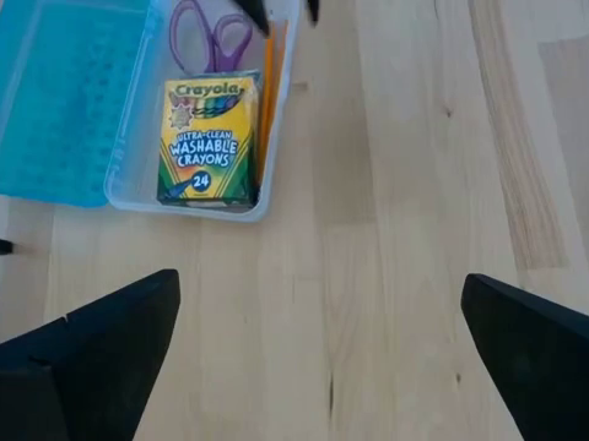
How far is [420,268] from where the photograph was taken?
288 mm

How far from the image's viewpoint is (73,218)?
342mm

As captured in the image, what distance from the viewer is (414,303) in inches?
11.14

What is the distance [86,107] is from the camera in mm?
359

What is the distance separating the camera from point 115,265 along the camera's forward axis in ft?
1.066

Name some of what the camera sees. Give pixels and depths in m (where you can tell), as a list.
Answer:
- clear box (264, 135)
- crayon box (209, 141): 0.295 m

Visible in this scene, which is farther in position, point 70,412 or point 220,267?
point 220,267

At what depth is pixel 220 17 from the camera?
0.360m

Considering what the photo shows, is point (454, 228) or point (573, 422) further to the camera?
point (454, 228)

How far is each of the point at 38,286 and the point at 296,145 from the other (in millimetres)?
249

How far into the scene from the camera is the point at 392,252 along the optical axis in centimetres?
29.4

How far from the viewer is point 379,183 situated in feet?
1.013

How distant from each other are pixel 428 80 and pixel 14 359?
1.098ft

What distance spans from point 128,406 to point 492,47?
36.0 centimetres

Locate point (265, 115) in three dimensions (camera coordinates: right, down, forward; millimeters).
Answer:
(-23, -82, 309)

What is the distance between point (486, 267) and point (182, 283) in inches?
8.94

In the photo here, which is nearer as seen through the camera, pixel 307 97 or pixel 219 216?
pixel 219 216

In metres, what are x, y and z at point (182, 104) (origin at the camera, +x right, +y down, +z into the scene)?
(-0.086, -0.089, 0.304)
